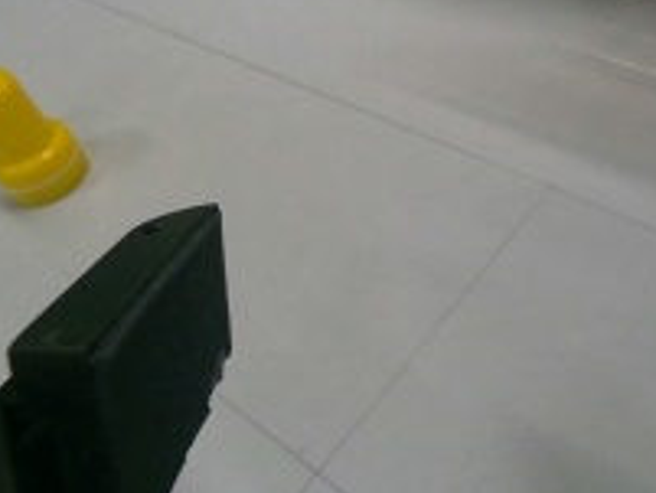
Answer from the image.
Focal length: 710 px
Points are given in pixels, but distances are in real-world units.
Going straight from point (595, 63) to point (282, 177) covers 0.102 m.
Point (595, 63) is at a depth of 0.207 m.
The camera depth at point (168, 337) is 0.082 m.
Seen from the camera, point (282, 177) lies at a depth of 0.210 m.
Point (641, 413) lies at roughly 0.141 m from the camera.
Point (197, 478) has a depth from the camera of 0.159 m.
